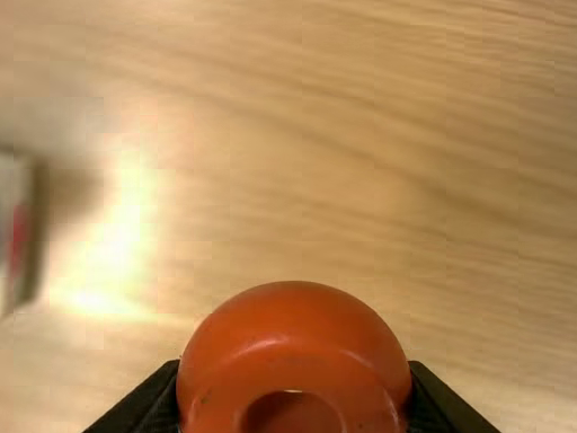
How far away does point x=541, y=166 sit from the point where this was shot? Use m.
~0.213 m
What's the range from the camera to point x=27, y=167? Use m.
~0.223 m
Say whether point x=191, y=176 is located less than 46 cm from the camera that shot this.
yes
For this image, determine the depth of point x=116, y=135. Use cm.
~22.1 cm
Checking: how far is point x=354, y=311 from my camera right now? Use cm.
~7.7 cm
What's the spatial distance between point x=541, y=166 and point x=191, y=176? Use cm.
~17.4 cm
